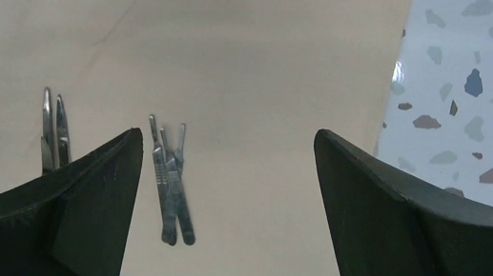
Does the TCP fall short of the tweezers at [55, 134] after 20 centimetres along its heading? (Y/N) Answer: N
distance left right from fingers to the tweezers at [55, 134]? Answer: left by 15.5 centimetres
